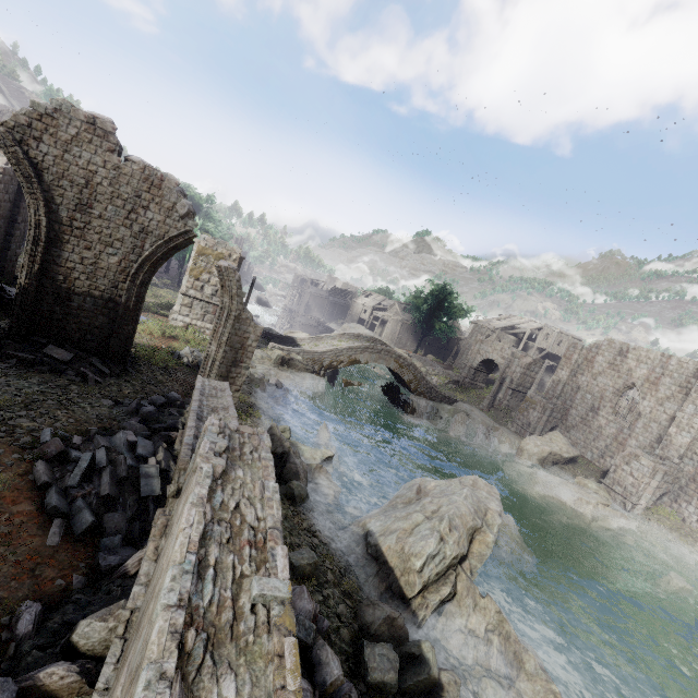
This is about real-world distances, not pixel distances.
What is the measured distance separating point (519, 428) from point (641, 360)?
10510 millimetres

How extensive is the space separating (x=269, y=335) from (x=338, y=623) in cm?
2543

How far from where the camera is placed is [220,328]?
44.1 feet

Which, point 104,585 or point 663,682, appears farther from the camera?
point 663,682

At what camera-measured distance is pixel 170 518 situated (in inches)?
168

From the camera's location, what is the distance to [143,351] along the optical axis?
15.5 m

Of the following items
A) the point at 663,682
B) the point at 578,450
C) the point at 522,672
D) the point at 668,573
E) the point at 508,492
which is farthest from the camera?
the point at 578,450

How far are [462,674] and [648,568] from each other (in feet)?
52.6

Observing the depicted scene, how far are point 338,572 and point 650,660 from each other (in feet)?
41.3

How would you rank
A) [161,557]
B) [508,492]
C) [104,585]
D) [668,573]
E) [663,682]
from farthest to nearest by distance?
[508,492] → [668,573] → [663,682] → [104,585] → [161,557]

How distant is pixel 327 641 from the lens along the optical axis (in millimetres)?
6363

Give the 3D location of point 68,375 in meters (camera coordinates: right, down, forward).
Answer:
(-8.64, 0.82, 10.74)

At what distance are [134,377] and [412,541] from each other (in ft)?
35.5

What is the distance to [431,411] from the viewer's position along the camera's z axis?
105 feet

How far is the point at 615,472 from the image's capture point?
23422 mm

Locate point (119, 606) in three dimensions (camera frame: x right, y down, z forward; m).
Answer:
(-2.75, 3.09, 4.19)

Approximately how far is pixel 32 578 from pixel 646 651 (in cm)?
1866

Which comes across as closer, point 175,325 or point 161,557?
point 161,557

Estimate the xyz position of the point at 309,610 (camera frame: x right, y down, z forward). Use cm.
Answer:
(-69, 450, 601)

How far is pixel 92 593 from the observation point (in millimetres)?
4871

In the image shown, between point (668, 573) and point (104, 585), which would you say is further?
point (668, 573)

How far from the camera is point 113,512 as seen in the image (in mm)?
6453

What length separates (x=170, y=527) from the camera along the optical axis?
13.0ft
